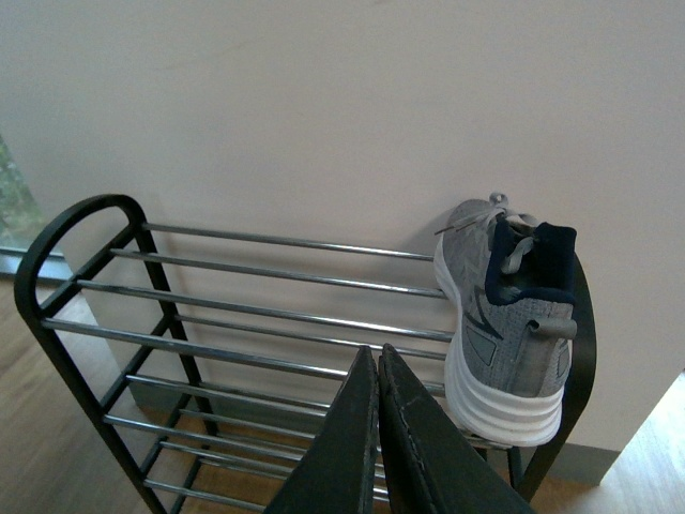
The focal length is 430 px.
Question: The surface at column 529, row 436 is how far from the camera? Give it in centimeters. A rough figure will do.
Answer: Looks like 27 centimeters.

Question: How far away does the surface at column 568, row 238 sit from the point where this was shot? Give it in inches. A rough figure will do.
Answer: 11 inches.

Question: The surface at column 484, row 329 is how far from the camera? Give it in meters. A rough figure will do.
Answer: Its depth is about 0.27 meters.

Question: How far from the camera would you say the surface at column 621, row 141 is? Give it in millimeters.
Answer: Around 402 millimeters.

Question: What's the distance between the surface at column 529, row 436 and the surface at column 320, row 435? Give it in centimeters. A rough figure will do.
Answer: The distance is about 24 centimeters.

